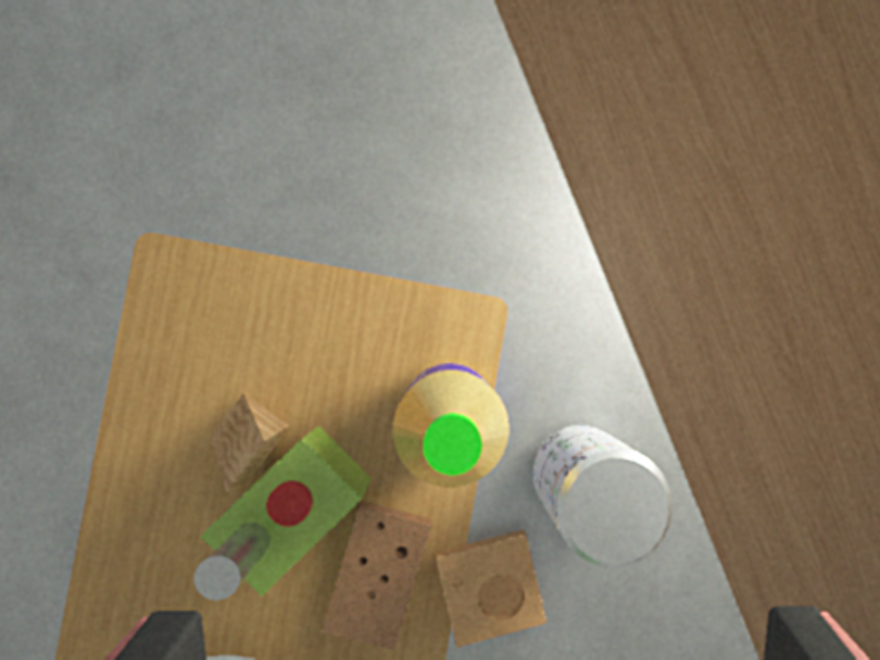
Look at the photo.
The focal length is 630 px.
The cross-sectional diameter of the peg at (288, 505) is 0.029 m.
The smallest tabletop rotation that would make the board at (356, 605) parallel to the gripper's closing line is 73°.
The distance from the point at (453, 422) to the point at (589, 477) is 0.115 m.
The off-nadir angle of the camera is 0°.
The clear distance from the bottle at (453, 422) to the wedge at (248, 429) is 0.087 m.
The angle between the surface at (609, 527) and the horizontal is 0°.
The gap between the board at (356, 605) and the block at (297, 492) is 0.006 m.
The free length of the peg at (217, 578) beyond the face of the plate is 0.064 m.
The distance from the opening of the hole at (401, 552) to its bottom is 0.012 m.
